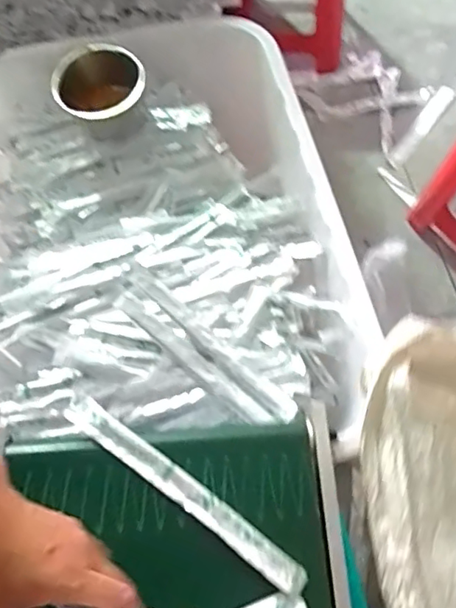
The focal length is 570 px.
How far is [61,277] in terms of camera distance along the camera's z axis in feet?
2.713

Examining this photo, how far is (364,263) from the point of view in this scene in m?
0.702

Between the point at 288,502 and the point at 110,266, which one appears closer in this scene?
the point at 288,502

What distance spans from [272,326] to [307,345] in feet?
0.210

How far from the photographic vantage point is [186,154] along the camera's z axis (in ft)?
3.021

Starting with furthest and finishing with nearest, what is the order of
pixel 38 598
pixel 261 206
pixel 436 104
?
pixel 436 104 → pixel 261 206 → pixel 38 598

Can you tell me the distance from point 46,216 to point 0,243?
9.7 centimetres

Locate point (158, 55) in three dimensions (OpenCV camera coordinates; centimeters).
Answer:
(-12.5, -44.7, 101.7)

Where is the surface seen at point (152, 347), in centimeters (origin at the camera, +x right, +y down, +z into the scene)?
(-10.0, 5.7, 76.1)

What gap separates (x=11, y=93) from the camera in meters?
0.938

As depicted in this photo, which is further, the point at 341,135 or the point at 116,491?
the point at 341,135

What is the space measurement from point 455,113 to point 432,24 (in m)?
0.257

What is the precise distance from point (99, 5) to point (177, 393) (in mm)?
785

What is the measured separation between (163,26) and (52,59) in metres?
0.209

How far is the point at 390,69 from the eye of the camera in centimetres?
137.6

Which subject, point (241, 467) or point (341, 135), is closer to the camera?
point (241, 467)

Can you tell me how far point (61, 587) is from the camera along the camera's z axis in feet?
1.070

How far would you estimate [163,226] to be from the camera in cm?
84.6

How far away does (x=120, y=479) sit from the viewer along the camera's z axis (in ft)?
1.926

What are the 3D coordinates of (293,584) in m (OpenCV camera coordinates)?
(0.063, 0.267, 0.543)

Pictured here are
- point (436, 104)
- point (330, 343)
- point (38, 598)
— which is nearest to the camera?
point (38, 598)

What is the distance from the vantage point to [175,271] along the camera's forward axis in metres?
0.822

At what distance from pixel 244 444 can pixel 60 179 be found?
53.7cm
